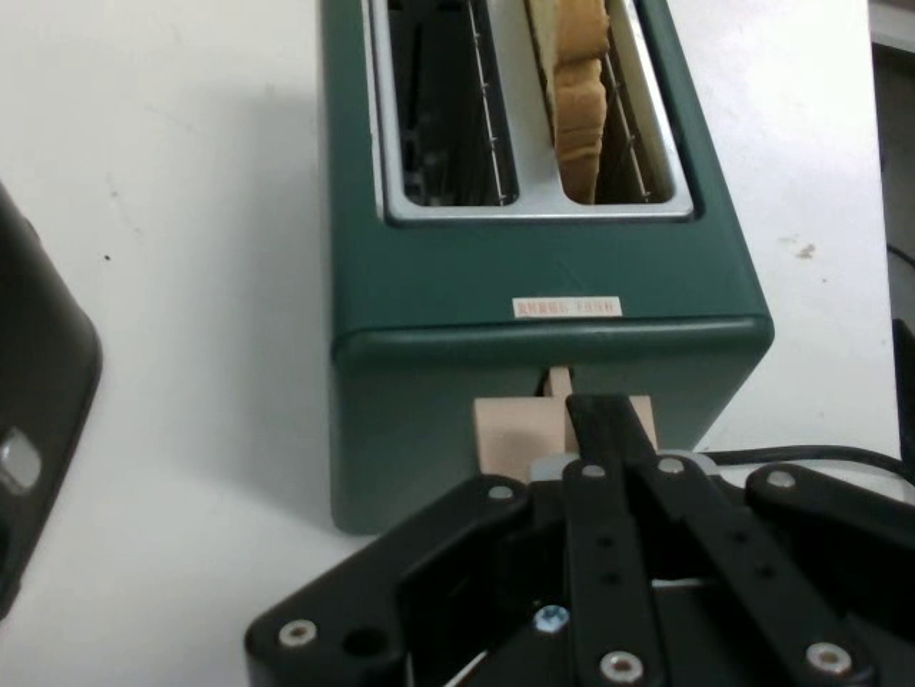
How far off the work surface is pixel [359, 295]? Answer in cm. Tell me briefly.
It's 15.8 cm up.
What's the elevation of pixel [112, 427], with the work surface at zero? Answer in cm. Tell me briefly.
Its height is 0.0 cm.
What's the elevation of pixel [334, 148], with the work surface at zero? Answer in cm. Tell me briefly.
It's 15.6 cm up.
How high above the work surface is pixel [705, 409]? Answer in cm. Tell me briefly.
It's 11.5 cm up.
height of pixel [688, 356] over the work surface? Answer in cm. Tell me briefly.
It's 15.0 cm up.
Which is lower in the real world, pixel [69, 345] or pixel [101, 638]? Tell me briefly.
It's pixel [101, 638].
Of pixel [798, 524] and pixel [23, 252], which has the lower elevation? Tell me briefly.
It's pixel [23, 252].
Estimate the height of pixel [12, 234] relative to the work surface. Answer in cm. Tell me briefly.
It's 9.7 cm up.
